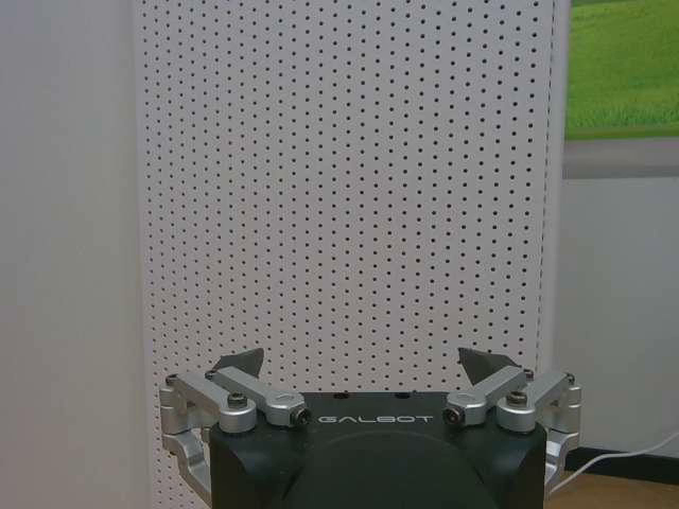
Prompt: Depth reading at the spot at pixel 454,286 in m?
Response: About 0.486 meters

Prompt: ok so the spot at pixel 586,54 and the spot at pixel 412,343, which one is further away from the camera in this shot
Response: The spot at pixel 586,54

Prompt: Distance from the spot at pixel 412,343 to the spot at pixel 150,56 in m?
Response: About 0.503 meters

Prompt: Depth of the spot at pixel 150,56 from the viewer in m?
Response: About 0.545 meters

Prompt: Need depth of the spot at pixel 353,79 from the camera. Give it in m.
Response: About 0.489 meters

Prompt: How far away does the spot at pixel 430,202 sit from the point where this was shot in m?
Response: About 0.484 meters

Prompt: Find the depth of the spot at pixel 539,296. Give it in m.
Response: About 0.470 meters

